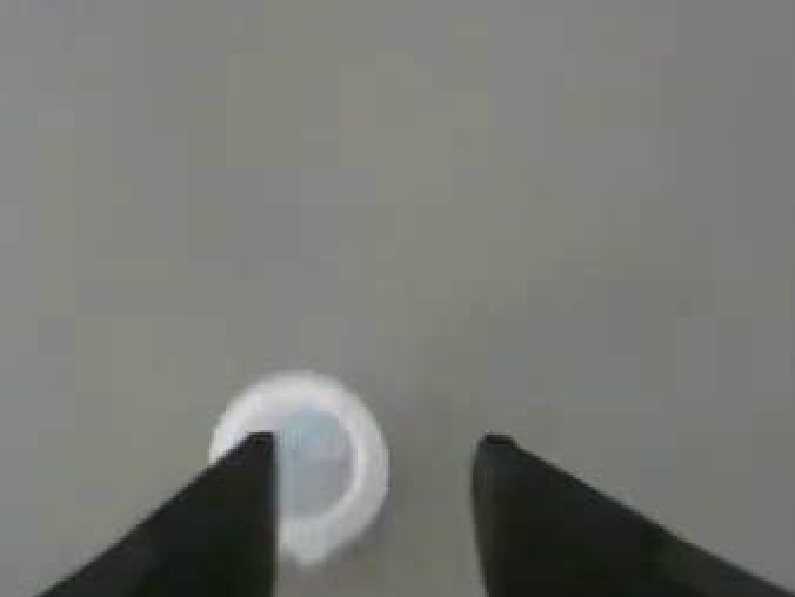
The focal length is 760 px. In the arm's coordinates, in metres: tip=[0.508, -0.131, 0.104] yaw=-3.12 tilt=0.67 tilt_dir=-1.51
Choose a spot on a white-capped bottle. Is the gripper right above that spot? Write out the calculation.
White-capped bottle: at (302, 464)
Going straight down, the gripper lands at: (371, 489)
Error right in the image ≈ -0.012 m
Error up in the image ≈ 0.005 m
Image right, in the arm's axes = (cos(yaw), sin(yaw)) = (cos(-3.12), sin(-3.12)) = (-1.000, -0.022)
Image up, in the arm's axes = (-sin(yaw), cos(yaw)) = (0.022, -1.000)
Move = error right × image right + error up × image up = -0.012 × (-1.000, -0.022) + 0.005 × (0.022, -1.000) = (0.012, -0.005) m
Goal = tip + move = (0.508, -0.131) + (0.012, -0.005) = (0.520, -0.136) m
Length of the move = √(0.012² + (-0.005)²) = 0.013 m
Lined up (within 0.02 m)? 0.013 < 0.02, so yes
